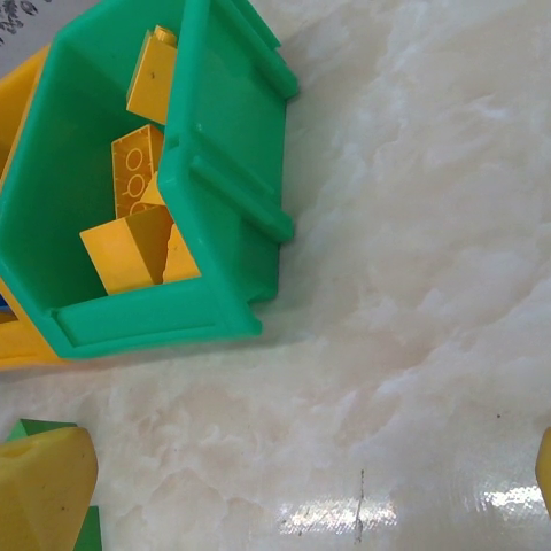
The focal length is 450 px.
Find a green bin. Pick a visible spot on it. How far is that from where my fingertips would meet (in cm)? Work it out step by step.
Where the fingertips would meet: at (317, 451), depth ≈ 9.3 cm
Green bin: at (234, 85), depth ≈ 19.7 cm
Forward = object depth - fingertip depth = 19.7 - 9.3 = 10.4 cm
Right of the fingertips ≈ -3.6 cm
Down from the fingertips ≈ -12.1 cm
Total distance = sqrt(forward^2 + right^2 + down^2) = sqrt(10.4^2 + (-3.6)^2 + (-12.1)^2) = 16.4 cm
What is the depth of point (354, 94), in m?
0.231
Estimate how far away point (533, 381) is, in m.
0.145
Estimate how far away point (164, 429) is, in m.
0.220
